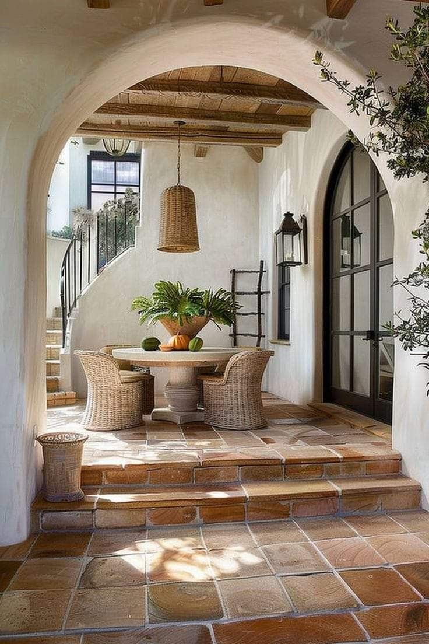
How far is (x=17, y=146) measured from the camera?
2676 millimetres

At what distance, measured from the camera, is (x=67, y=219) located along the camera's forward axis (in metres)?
9.43

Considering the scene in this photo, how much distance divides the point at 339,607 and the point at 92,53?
115 inches

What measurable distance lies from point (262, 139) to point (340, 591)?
4.96 meters

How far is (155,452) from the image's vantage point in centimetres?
335

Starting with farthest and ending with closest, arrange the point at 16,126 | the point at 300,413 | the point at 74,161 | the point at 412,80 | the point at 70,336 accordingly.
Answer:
the point at 74,161 > the point at 70,336 > the point at 300,413 > the point at 16,126 > the point at 412,80

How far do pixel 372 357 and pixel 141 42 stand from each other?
2.86 meters

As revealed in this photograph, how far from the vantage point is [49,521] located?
9.07 ft

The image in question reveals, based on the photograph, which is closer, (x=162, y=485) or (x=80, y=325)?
(x=162, y=485)

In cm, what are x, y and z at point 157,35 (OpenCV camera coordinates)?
(-31, -156, 277)

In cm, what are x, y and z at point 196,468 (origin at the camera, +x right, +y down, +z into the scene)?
(-11, 89, 309)

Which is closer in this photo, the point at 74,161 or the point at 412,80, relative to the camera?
the point at 412,80

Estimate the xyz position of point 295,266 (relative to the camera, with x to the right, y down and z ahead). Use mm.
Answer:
(885, -604, 5551)

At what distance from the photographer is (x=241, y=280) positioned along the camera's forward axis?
6.92m

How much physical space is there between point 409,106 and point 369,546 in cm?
210

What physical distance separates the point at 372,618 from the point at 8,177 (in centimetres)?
264

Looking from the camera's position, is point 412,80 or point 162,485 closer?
point 412,80

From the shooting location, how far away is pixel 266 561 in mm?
2412

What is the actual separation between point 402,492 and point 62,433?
2.09 metres

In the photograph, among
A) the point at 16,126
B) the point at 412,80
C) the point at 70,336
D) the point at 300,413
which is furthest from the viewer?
the point at 70,336

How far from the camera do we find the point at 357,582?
7.25 feet

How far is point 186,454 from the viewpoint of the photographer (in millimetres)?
3289

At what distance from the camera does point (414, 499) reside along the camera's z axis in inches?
122
